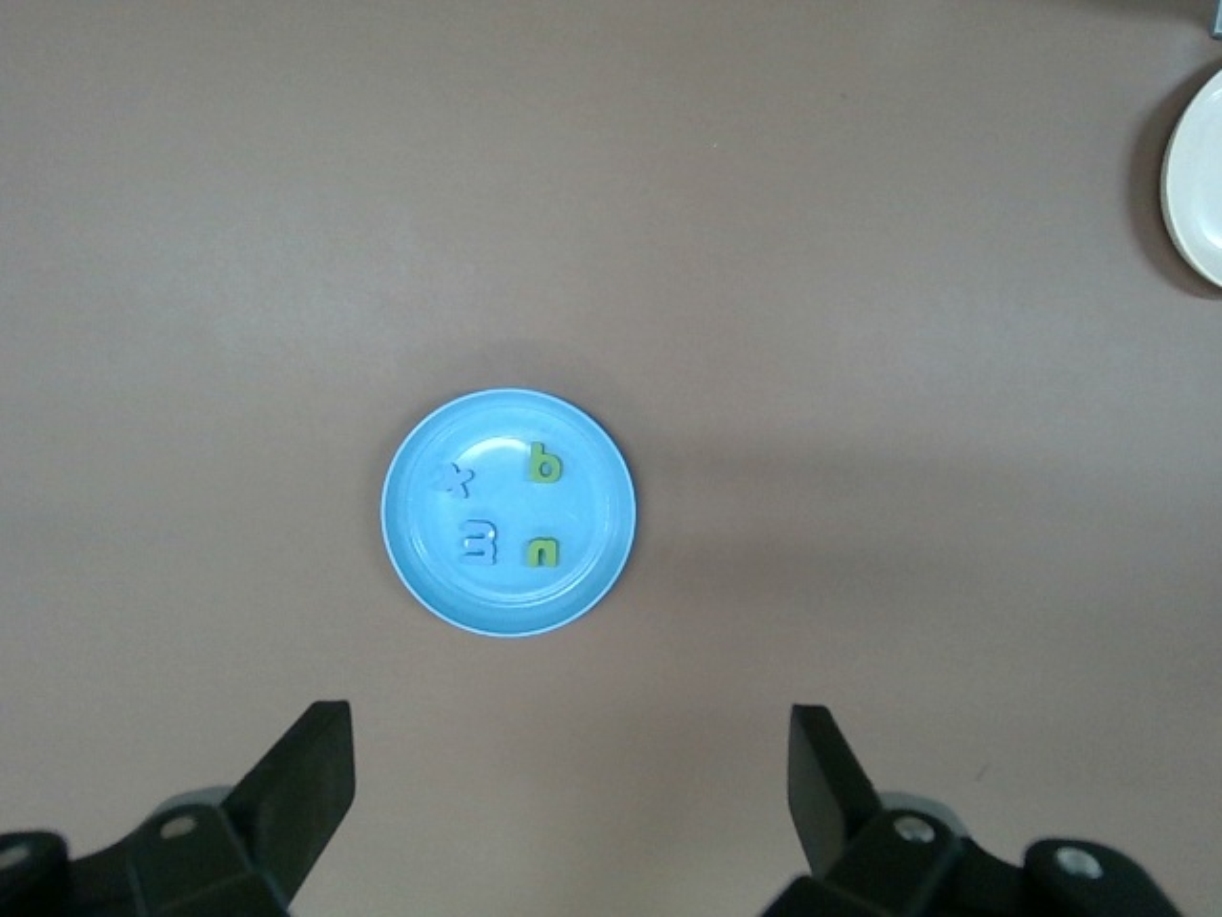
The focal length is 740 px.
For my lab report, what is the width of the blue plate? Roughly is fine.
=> 20 cm
